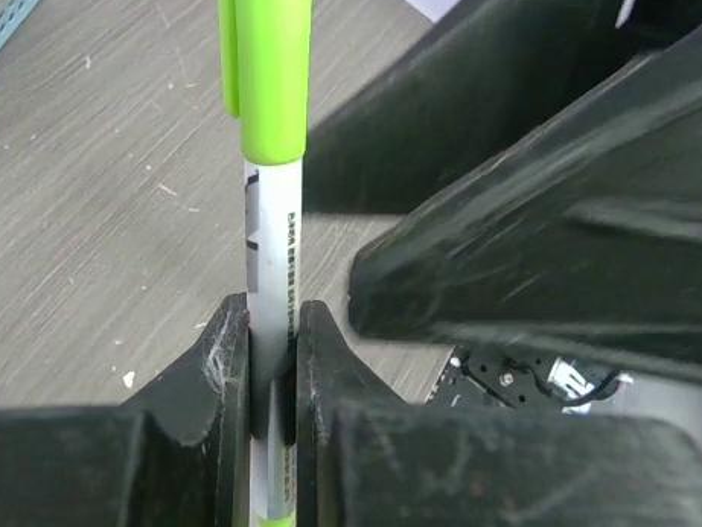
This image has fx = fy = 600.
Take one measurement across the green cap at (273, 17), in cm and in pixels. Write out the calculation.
Physical span ~ 1.4 cm
Edge pixels: (220, 15), (309, 19)
Apparent span = sqrt((309 - 220)**2 + (19 - 15)**2) = 89 px
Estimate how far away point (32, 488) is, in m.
0.033
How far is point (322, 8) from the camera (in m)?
0.624
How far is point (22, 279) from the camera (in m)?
0.415
